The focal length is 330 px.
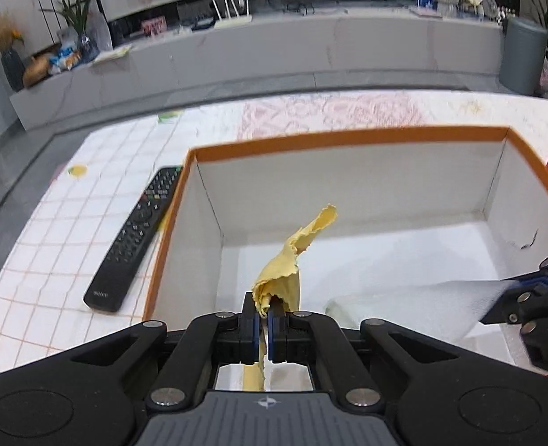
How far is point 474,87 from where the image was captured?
4.457ft

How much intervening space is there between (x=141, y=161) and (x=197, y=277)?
287mm

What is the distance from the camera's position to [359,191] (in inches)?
12.06

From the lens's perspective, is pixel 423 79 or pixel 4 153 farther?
pixel 4 153

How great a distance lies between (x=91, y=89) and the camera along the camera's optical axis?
166.4cm

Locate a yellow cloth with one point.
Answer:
(288, 271)

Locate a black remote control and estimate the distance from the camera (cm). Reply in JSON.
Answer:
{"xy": [134, 242], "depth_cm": 33.6}

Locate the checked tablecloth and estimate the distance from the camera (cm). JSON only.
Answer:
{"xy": [57, 230], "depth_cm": 38.4}

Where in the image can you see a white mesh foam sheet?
(412,305)

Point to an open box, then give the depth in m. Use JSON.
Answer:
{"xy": [346, 136], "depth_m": 0.264}

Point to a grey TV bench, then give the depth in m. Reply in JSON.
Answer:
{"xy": [265, 52], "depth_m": 1.531}

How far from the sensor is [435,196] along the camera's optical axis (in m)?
0.304

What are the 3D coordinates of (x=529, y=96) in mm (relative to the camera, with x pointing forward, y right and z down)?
(1292, 1380, -680)

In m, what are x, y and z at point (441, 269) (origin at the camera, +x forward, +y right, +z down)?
(0.283, 0.158, 0.044)

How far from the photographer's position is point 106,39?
1.613m

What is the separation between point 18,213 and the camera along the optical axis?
3.898 ft

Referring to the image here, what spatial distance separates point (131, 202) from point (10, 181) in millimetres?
1645

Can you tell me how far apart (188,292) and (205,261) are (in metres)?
0.050

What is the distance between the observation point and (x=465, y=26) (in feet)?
4.239

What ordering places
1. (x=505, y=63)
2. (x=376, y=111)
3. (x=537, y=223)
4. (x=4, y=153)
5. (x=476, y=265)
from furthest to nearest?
(x=4, y=153)
(x=505, y=63)
(x=376, y=111)
(x=476, y=265)
(x=537, y=223)

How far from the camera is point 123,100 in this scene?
68.13 inches

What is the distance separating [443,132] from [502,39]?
1.771 m
